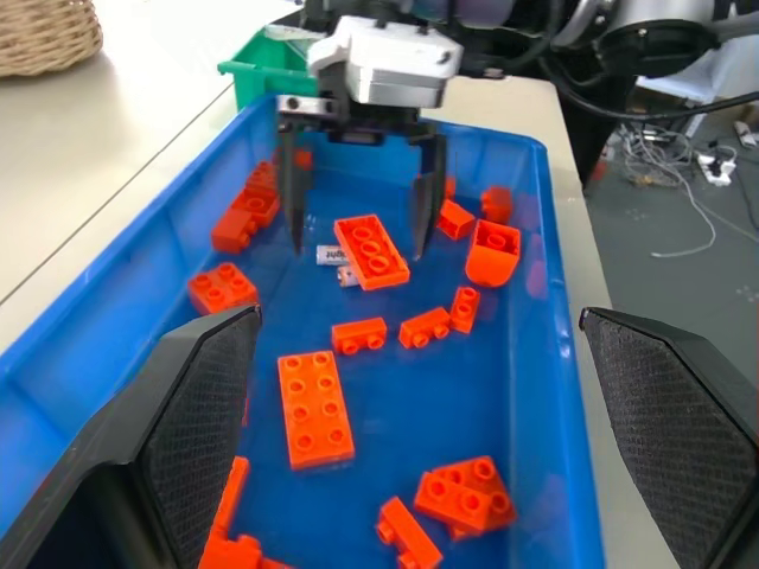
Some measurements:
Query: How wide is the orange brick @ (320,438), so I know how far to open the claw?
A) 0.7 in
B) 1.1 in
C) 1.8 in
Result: B)
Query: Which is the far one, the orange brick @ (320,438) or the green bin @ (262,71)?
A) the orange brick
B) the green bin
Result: B)
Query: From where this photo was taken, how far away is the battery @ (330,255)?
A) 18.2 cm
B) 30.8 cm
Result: B)
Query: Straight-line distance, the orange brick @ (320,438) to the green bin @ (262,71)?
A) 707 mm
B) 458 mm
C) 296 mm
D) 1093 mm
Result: C)
